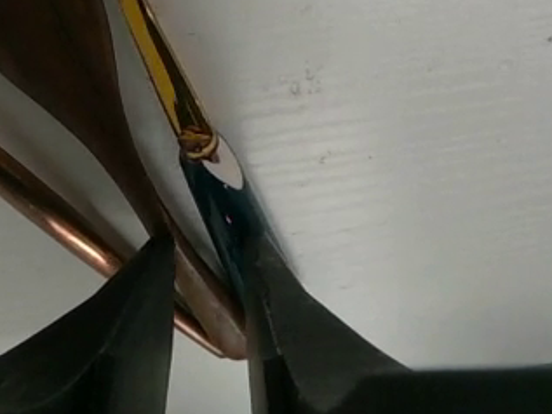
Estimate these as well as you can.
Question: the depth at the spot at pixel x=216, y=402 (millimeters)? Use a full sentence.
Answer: The spot at pixel x=216, y=402 appears at a camera distance of 232 mm.

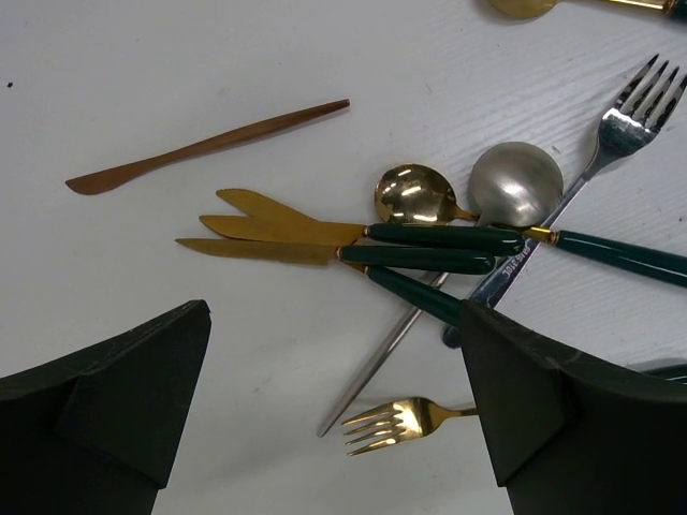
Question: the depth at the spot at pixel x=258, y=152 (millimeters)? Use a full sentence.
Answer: The spot at pixel x=258, y=152 appears at a camera distance of 268 mm.

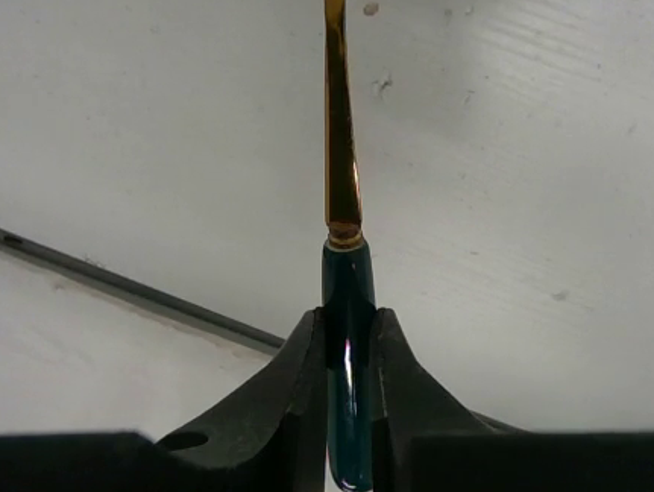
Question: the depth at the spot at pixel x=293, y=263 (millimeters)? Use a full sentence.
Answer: The spot at pixel x=293, y=263 appears at a camera distance of 291 mm.

